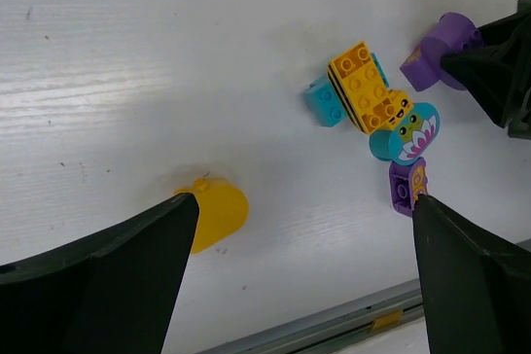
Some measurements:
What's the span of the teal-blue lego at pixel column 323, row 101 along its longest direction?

38 millimetres

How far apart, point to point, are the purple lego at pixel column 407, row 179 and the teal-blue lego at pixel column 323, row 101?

113 millimetres

